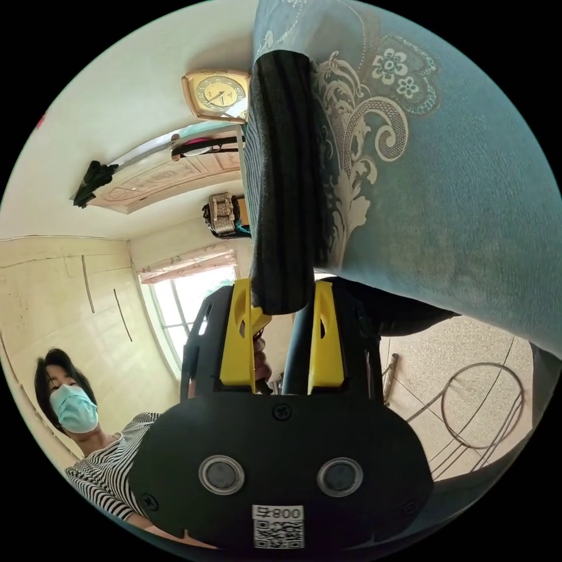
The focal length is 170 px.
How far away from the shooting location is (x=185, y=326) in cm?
339.0

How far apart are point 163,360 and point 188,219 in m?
3.319

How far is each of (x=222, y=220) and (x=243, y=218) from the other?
0.320 meters

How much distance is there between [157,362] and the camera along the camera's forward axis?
295.8 centimetres

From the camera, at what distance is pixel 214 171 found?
157.7 centimetres

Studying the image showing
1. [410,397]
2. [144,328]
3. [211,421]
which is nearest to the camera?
[211,421]

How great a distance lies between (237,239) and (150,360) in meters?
3.271

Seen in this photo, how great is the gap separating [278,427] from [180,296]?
12.826ft

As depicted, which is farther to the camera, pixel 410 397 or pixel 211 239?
pixel 211 239

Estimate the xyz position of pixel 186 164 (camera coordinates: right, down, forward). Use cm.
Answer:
(-94.0, -116.6, 117.0)

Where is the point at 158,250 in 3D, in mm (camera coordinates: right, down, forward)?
(-2562, -720, 2758)

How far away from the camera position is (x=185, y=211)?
7.670 feet

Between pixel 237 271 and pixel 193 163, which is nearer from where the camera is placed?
pixel 193 163

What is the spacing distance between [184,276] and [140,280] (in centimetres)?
116.0

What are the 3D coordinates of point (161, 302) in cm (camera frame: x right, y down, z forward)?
(-281.1, 39.6, 319.1)

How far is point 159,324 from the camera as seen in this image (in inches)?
127.42

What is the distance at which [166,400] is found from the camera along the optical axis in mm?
2743

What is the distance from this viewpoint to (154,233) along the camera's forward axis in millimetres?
2678

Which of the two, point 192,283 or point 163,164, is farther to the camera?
point 192,283

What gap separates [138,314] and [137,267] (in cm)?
102.3

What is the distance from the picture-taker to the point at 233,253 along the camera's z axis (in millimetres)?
2988

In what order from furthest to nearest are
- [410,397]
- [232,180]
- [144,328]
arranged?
[144,328] → [232,180] → [410,397]

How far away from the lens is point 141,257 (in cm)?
271.4
